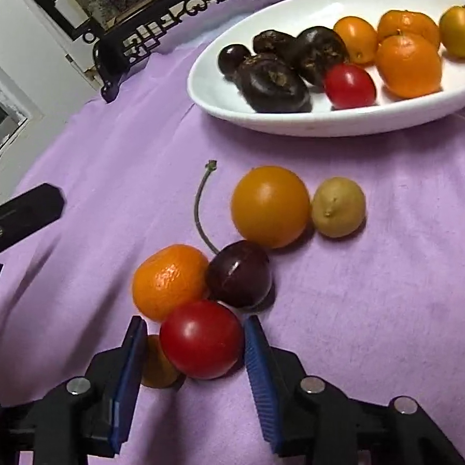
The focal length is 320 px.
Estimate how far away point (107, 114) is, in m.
0.426
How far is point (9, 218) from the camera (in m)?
0.118
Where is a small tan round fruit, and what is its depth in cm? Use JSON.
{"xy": [339, 205], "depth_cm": 11.8}
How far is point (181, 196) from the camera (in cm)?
20.5
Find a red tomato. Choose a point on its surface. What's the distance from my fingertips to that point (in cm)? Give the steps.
Where the fingertips would meet: pixel (198, 332), depth ~ 12.9 cm
Red tomato: pixel (201, 336), depth ~ 10.7 cm
Ahead = object depth - fingertip depth = 10.7 - 12.9 = -2.2 cm
Right of the fingertips ~ 0.1 cm
Down from the fingertips ~ -0.5 cm
Total distance = sqrt(ahead**2 + right**2 + down**2) = sqrt((-2.2)**2 + 0.1**2 + (-0.5)**2) = 2.3 cm
